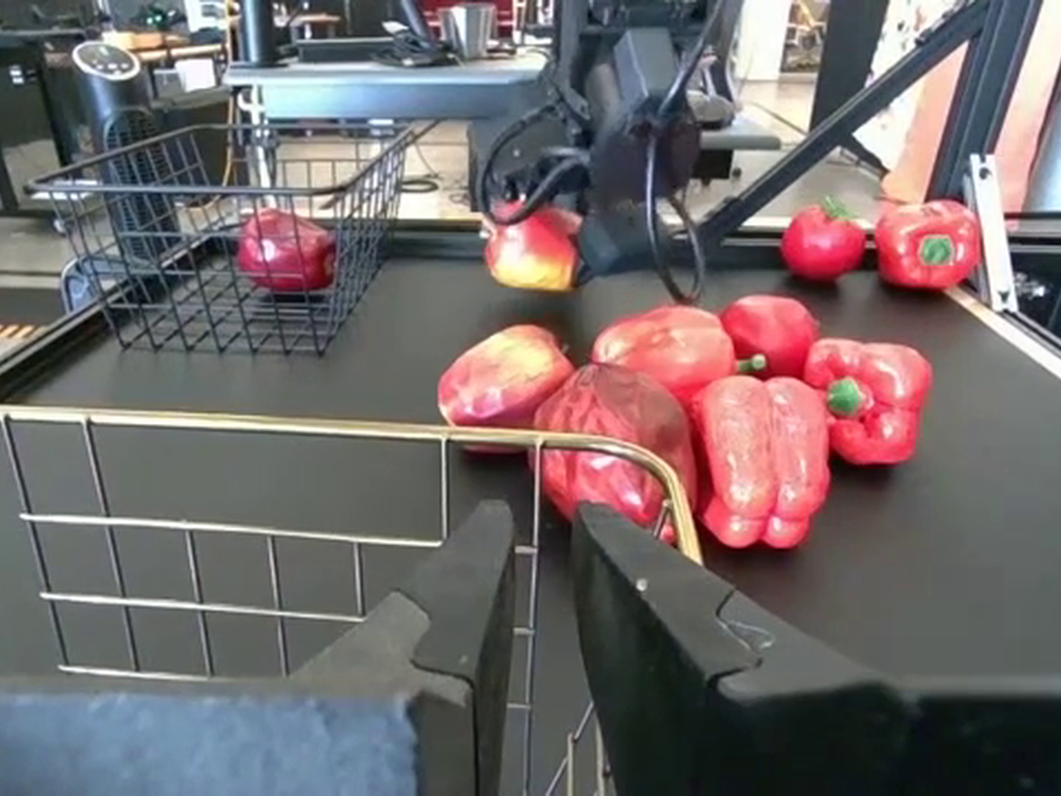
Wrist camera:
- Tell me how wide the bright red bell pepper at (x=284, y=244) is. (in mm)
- It's about 71 mm across.
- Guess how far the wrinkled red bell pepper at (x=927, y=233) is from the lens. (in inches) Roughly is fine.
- Maybe 25 in.
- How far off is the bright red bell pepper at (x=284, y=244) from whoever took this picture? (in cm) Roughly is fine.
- That's 54 cm.
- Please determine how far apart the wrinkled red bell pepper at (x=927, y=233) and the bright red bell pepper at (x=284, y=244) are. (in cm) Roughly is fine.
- Roughly 55 cm.
